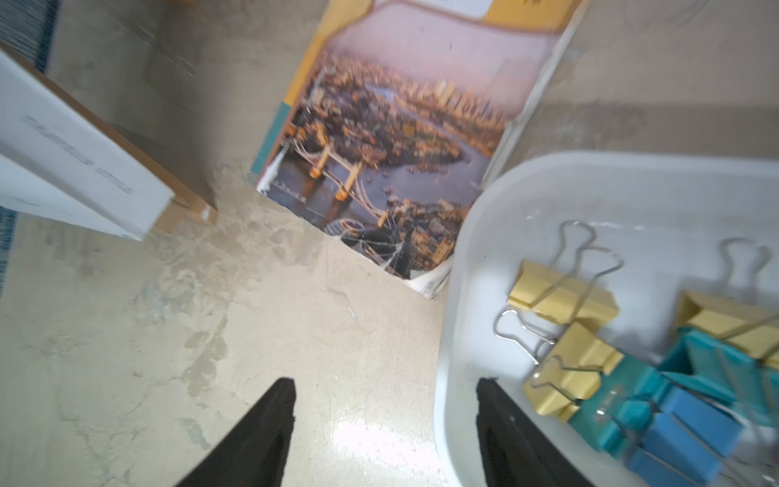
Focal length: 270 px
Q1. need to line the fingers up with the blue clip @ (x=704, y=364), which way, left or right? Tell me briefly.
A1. Confirmed: right.

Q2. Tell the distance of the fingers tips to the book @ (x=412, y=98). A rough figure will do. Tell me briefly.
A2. About 18 centimeters straight-line.

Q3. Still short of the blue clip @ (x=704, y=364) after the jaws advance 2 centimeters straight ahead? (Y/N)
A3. Y

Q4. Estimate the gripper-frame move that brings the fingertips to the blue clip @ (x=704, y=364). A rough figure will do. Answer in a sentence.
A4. Move 16 centimeters right, 3 centimeters down and 4 centimeters forward.

